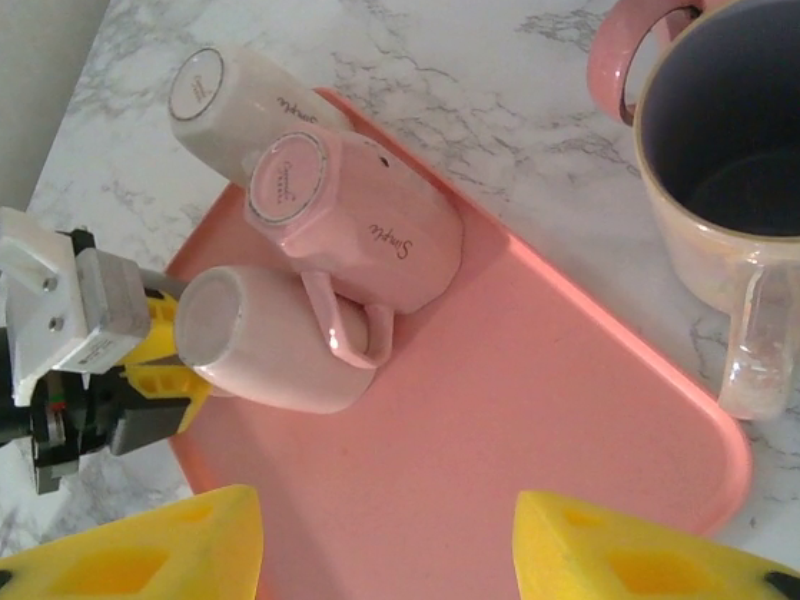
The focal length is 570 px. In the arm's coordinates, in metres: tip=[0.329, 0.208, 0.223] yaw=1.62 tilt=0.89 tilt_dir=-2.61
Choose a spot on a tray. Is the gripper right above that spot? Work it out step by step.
Tray: pixel (514, 387)
Going straight down, the gripper lands at: (613, 500)
Offset right in the picture ≈ -0.042 m
Offset up in the picture ≈ 0.057 m
Picture right, in the arm's axes = (cos(yaw), sin(yaw)) = (cos(1.62), sin(1.62)) = (-0.049, 0.999)
Picture up, in the arm's axes = (-sin(yaw), cos(yaw)) = (-0.999, -0.049)
Move = offset right · picture right + offset up · picture up = -0.042 · (-0.049, 0.999) + 0.057 · (-0.999, -0.049) = (-0.055, -0.045) m
Goal = tip + move = (0.329, 0.208) + (-0.055, -0.045) = (0.274, 0.163) m
Distance to move = √((-0.055)² + (-0.045)²) = 0.071 m
Lined up (within 0.02 m)? 0.071 ≥ 0.02, so no
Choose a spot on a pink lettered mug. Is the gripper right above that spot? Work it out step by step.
Pink lettered mug: pixel (371, 235)
Going straight down, the gripper lands at: (613, 500)
Offset right in the picture ≈ -0.081 m
Offset up in the picture ≈ 0.121 m
Picture right, in the arm's axes = (cos(yaw), sin(yaw)) = (cos(1.62), sin(1.62)) = (-0.049, 0.999)
Picture up, in the arm's axes = (-sin(yaw), cos(yaw)) = (-0.999, -0.049)
Move = offset right · picture right + offset up · picture up = -0.081 · (-0.049, 0.999) + 0.121 · (-0.999, -0.049) = (-0.117, -0.087) m
Goal = tip + move = (0.329, 0.208) + (-0.117, -0.087) = (0.212, 0.121) m
Distance to move = √((-0.117)² + (-0.087)²) = 0.146 m
Lined up (within 0.02 m)? 0.146 ≥ 0.02, so no
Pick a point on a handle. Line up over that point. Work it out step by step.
Handle: pixel (772, 311)
Going straight down, the gripper lands at: (613, 500)
Offset right in the picture ≈ 0.069 m
Offset up in the picture ≈ 0.055 m
Picture right, in the arm's axes = (cos(yaw), sin(yaw)) = (cos(1.62), sin(1.62)) = (-0.049, 0.999)
Picture up, in the arm's axes = (-sin(yaw), cos(yaw)) = (-0.999, -0.049)
Move = offset right · picture right + offset up · picture up = 0.069 · (-0.049, 0.999) + 0.055 · (-0.999, -0.049) = (-0.058, 0.066) m
Goal = tip + move = (0.329, 0.208) + (-0.058, 0.066) = (0.271, 0.274) m
Distance to move = √((-0.058)² + 0.066²) = 0.088 m
Lined up to begin with (within 0.02 m)? 0.088 ≥ 0.02, so no
